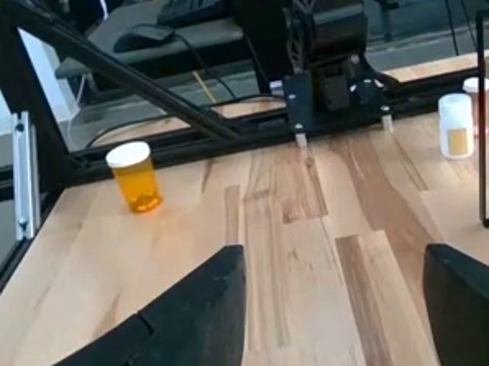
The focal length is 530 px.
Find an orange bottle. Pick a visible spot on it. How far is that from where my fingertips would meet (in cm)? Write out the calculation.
Where the fingertips would meet: at (344, 268), depth ≈ 10.9 cm
Orange bottle: at (138, 178), depth ≈ 57.5 cm
Ahead = object depth - fingertip depth = 57.5 - 10.9 = 46.6 cm
Right of the fingertips ≈ -17.7 cm
Down from the fingertips ≈ -1.8 cm
Total distance = √(ahead² + right² + down²) = √(46.6² + (-17.7)² + (-1.8)²) = 49.9 cm
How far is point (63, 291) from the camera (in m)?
0.487
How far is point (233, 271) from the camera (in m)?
0.092
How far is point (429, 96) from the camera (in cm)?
69.6
